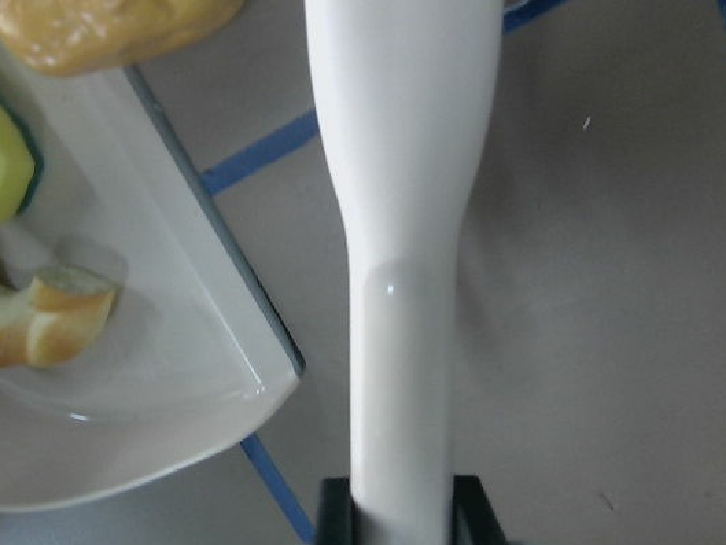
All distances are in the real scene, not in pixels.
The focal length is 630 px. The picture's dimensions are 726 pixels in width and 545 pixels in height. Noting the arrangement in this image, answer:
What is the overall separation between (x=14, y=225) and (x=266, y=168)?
12.2 cm

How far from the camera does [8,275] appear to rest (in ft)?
0.941

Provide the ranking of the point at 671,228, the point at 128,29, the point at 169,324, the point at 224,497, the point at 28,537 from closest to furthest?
1. the point at 128,29
2. the point at 671,228
3. the point at 169,324
4. the point at 224,497
5. the point at 28,537

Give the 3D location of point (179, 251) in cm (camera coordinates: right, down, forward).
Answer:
(-7.6, -0.9, 26.3)

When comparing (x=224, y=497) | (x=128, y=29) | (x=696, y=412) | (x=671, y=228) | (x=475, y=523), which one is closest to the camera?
(x=475, y=523)

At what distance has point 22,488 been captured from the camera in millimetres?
268

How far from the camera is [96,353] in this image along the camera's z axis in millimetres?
293

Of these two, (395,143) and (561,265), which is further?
(561,265)

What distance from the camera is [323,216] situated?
0.245 m

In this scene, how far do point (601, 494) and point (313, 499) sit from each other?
0.129 meters

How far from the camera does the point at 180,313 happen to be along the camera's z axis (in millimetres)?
274

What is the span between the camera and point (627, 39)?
204mm

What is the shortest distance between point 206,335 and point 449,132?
175 millimetres

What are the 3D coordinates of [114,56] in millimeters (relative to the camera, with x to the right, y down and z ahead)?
(-83, -72, 213)

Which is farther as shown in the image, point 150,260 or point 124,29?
point 150,260

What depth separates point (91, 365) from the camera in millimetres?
296

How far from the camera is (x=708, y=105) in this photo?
0.207m

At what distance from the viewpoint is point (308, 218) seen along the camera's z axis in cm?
24.7

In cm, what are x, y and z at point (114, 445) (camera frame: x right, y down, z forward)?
(-11.4, 7.9, 28.9)

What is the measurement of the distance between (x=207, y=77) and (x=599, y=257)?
0.515 feet

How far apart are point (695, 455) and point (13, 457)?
0.958 ft

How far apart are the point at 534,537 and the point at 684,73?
0.654ft

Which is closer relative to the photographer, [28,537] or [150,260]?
[150,260]
